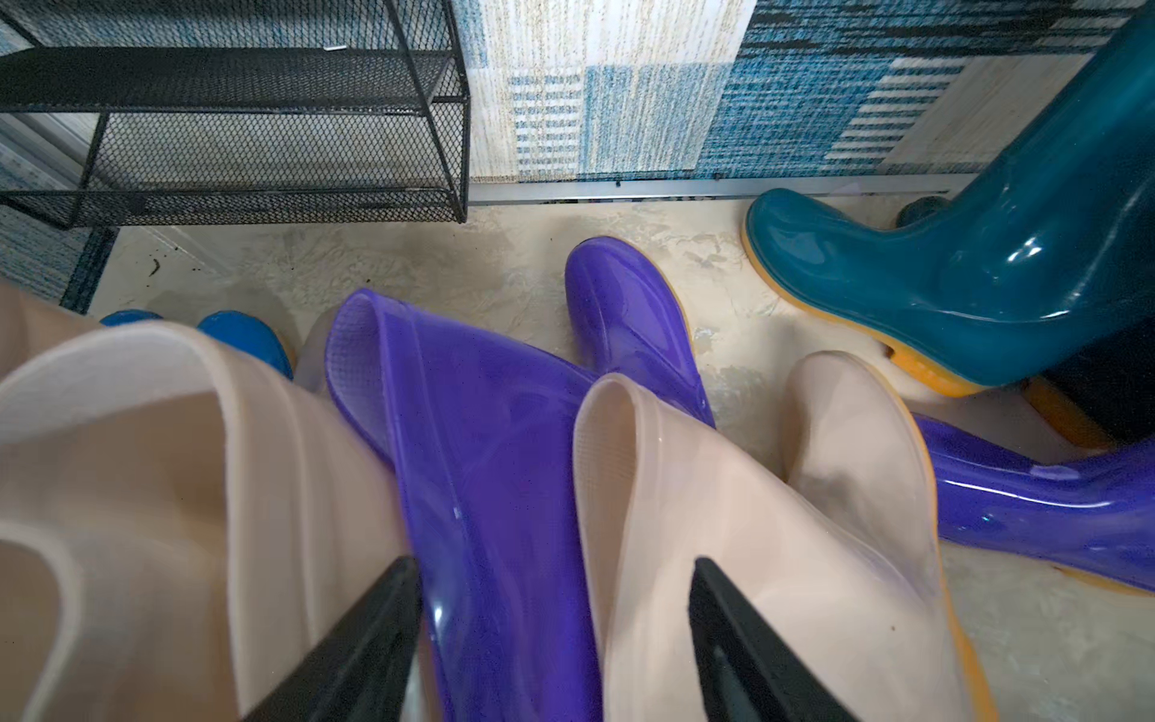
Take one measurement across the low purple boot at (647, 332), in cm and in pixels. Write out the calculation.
Real size ≈ 8.2 cm
Edges: (582, 351), (686, 322)
Size in the image = √((686 - 582)² + (351 - 322)²) = 108 px
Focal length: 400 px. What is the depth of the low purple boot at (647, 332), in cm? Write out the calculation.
Distance from the camera = focal length · real size / size in the image = 400 · 8.2 / 108 = 30.4 cm
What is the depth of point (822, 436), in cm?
28.0
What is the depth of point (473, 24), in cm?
32.0
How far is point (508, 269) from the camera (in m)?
0.400
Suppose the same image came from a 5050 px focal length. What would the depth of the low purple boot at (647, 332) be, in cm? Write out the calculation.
Distance from the camera = focal length · real size / size in the image = 5050 · 8.2 / 108 = 383.4 cm
